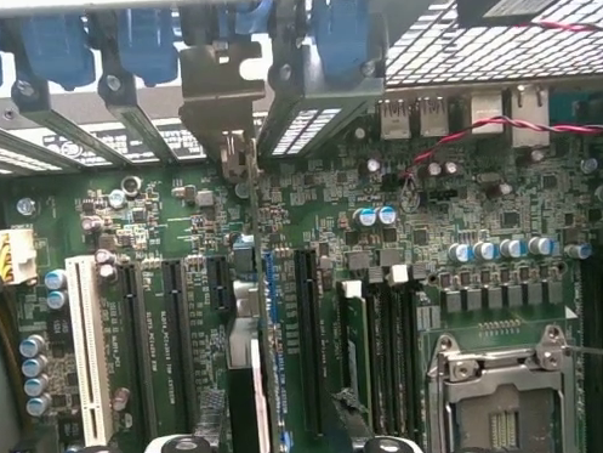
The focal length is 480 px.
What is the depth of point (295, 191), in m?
0.226
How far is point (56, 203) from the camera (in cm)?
21.9
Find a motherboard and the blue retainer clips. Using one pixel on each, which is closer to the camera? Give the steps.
Motherboard: at (453, 204), depth ≈ 23.0 cm
Blue retainer clips: at (142, 41), depth ≈ 10.0 cm
Comparison: 10.0 < 23.0
Answer: blue retainer clips
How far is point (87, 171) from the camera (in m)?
0.219
